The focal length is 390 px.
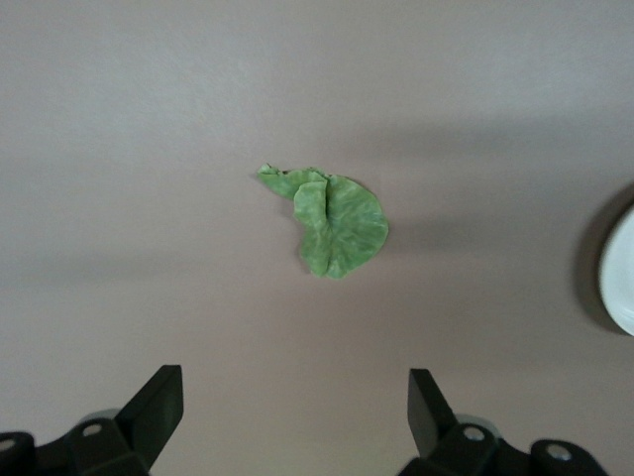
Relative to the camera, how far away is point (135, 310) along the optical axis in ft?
1.43

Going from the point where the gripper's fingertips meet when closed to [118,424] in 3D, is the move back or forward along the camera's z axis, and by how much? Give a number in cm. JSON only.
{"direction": "back", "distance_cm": 5.1}

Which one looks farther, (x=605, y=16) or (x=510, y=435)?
(x=510, y=435)

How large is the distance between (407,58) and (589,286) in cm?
32.5

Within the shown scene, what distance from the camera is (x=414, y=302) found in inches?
17.23

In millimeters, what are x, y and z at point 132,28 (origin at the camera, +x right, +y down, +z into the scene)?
(-172, -196, 349)

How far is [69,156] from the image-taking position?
1.257 feet

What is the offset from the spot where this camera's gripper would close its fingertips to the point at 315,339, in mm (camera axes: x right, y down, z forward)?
(5, 52, 286)

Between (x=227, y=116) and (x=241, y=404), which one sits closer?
(x=227, y=116)

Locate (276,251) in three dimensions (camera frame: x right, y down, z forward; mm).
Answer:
(-47, 10, 417)

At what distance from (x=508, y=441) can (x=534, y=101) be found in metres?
0.42

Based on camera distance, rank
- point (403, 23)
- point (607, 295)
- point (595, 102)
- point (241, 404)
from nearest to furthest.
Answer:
point (403, 23)
point (595, 102)
point (607, 295)
point (241, 404)

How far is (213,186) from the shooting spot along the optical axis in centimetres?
39.5

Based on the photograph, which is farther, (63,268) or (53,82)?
(63,268)

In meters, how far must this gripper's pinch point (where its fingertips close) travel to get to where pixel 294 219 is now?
0.26

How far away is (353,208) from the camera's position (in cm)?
40.0

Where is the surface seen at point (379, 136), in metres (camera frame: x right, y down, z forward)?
(0.060, -0.105, 0.382)

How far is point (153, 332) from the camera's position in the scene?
0.45 meters

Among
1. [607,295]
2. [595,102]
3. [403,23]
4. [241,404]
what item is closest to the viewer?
[403,23]

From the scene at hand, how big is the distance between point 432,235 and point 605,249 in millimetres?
180

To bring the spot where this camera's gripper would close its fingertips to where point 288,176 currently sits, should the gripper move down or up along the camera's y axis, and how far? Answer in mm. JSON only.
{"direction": "up", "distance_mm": 129}

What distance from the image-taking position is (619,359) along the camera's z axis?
1.519 feet

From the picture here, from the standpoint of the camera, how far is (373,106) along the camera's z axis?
1.224ft

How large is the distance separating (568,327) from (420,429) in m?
0.41

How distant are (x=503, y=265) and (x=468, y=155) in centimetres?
13.1

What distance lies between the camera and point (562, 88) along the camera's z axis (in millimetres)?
369

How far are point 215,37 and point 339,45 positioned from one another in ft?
0.38
